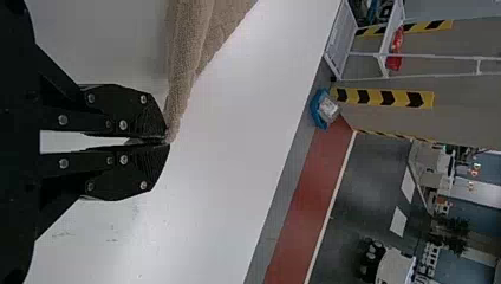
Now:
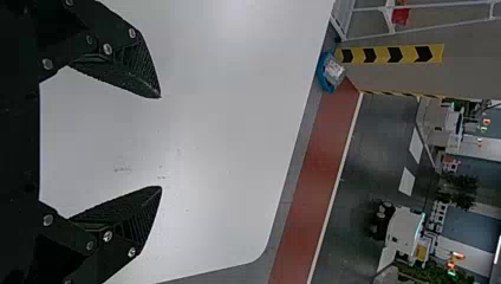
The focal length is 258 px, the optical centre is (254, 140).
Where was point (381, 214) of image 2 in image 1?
[371, 255]
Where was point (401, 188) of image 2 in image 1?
[392, 228]
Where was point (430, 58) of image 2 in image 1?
[422, 104]
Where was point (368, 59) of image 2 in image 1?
[361, 100]
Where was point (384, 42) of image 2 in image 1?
[377, 85]
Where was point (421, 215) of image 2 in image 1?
[412, 259]
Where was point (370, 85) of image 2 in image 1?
[364, 125]
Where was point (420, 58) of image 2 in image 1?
[411, 103]
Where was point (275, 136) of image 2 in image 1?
[252, 190]
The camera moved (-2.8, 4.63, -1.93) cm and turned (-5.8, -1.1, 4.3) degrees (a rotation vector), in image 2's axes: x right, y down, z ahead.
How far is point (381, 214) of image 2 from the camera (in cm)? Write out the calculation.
Match in image 1: (371, 255)
Lens distortion: small
With the camera's turn undone = (371, 255) rotated by (5.8, 1.1, -4.3) degrees = (380, 217)
Disparity in y = 217 - 214 = 3 px, too small to triangulate
Depth: about 437.0 cm
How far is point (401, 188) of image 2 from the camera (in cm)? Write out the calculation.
Match in image 1: (392, 228)
Lens distortion: small
With the camera's turn undone = (392, 228) rotated by (5.8, 1.1, -4.3) degrees = (400, 190)
Disparity in y = 190 - 188 = 2 px, too small to triangulate
Depth: about 588.3 cm
